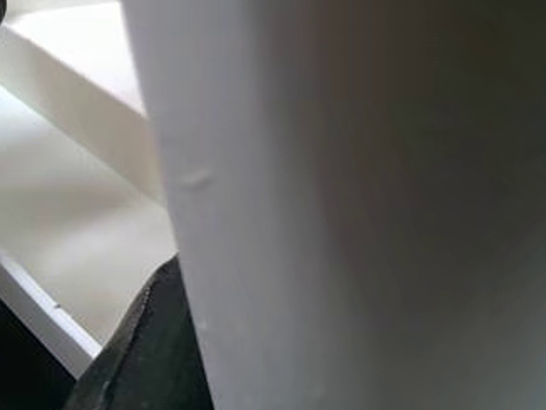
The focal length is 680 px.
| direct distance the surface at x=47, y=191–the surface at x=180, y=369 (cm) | 18 |
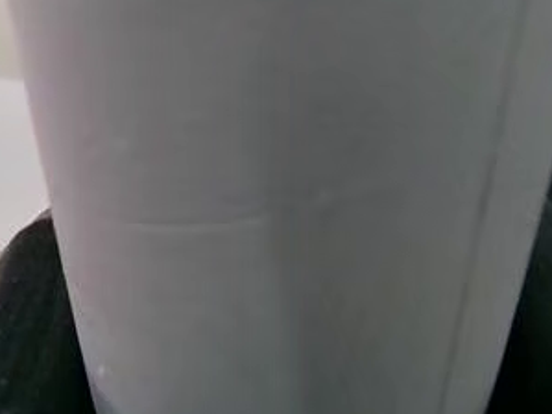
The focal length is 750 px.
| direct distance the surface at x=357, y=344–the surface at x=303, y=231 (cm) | 1 |
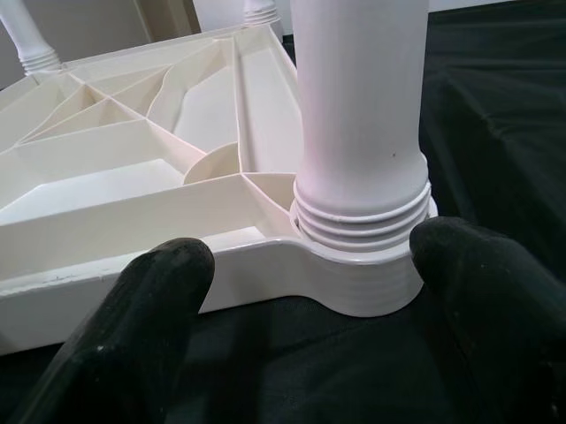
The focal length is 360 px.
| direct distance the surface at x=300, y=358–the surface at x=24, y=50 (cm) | 52 |
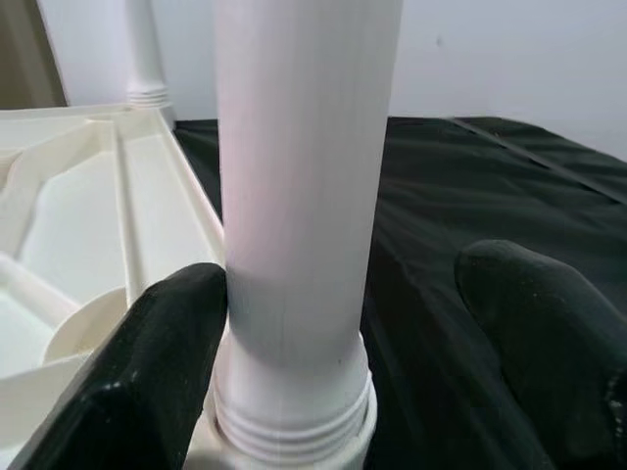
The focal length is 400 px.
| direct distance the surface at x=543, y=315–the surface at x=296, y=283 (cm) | 5 |
